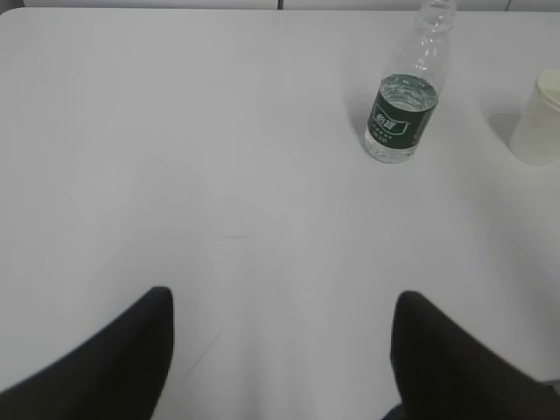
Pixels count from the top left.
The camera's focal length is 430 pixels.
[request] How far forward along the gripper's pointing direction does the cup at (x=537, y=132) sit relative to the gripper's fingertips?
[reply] I'd say 14 inches.
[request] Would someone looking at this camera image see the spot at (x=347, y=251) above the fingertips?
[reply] Yes.
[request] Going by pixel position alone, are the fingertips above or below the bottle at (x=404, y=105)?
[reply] The fingertips appear below the bottle at (x=404, y=105) in the frame.
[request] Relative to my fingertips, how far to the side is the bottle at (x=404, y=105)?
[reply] I'd say 4 inches to the right.
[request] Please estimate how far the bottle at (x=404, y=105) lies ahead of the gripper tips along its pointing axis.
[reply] Estimated 12 inches.
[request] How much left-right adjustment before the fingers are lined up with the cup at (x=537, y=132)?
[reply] That's 10 inches to the right.
